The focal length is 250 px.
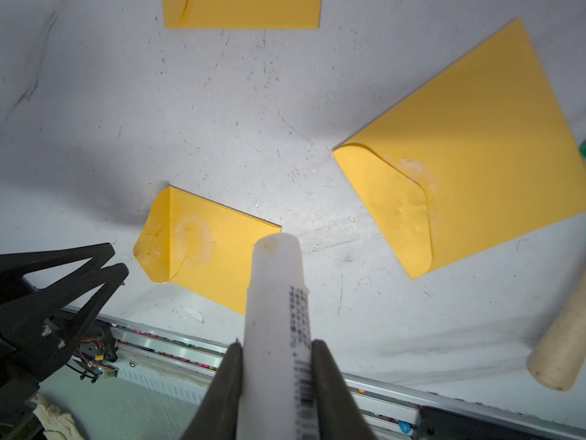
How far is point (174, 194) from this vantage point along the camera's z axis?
223 millimetres

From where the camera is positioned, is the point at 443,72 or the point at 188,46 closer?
the point at 443,72

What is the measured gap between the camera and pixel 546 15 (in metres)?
0.129

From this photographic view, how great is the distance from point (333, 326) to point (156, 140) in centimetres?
22.6

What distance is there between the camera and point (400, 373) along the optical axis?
243mm

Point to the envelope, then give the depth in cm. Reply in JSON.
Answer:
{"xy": [217, 259], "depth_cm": 24.2}

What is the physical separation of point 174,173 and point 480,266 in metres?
0.250

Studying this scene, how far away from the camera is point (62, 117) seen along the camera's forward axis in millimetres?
221

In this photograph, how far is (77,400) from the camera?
49.6cm

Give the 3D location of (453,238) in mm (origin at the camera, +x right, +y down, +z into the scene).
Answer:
(110, 12, 180)

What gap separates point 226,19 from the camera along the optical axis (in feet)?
0.519

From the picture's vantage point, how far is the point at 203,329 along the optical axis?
0.955 ft

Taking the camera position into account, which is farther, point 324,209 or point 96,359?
point 96,359

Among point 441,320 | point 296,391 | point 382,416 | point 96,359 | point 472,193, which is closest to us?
point 296,391

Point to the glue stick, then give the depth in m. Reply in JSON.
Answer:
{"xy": [279, 290], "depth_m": 0.090}

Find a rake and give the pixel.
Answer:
[575,327]

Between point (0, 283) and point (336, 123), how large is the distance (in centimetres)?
25.7

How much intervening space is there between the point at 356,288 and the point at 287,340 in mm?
148

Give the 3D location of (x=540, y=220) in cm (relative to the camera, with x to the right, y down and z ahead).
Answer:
(15.1, 0.0, 16.4)

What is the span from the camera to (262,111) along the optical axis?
0.579 feet
